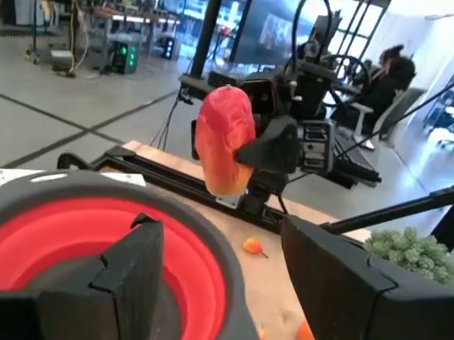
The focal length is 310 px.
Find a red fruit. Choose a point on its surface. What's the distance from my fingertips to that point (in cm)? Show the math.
Where the fingertips would meet: at (221, 226), depth ≈ 11.0 cm
Red fruit: at (225, 131), depth ≈ 28.7 cm
Forward = object depth - fingertip depth = 28.7 - 11.0 = 17.7 cm
Right of the fingertips ≈ 2.0 cm
Down from the fingertips ≈ -5.8 cm
Straight-line distance = √(forward² + right² + down²) = √(17.7² + 2.0² + (-5.8)²) = 18.7 cm
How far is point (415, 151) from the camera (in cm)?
446.6
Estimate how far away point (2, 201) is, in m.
0.23
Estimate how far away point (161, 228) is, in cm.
9.8
